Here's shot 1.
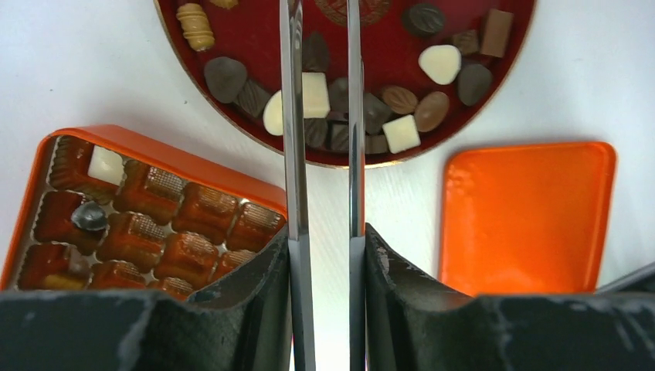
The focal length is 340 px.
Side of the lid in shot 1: right.
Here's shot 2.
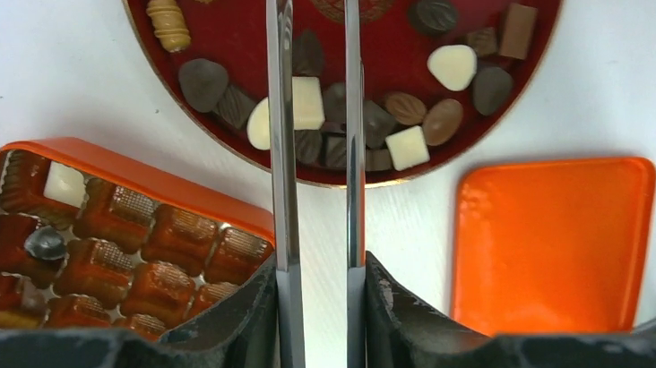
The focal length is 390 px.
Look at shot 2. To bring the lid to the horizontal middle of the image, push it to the left.
